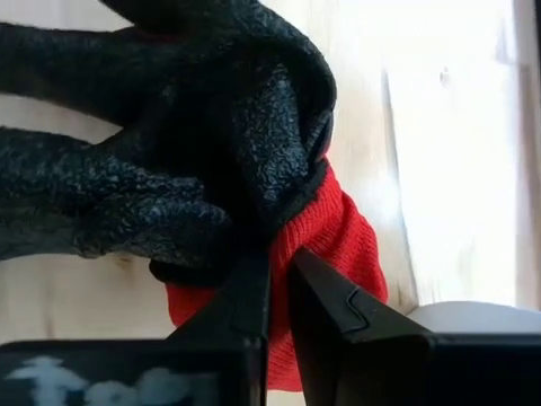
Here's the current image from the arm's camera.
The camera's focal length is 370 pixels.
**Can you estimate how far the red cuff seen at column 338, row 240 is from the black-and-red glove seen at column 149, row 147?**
I'd say 6.6 centimeters.

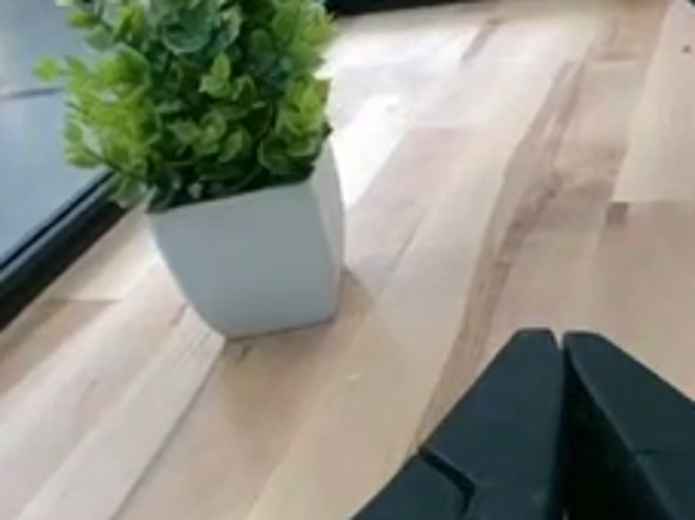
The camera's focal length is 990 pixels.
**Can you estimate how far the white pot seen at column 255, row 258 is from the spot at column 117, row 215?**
I'd say 16.3 centimeters.

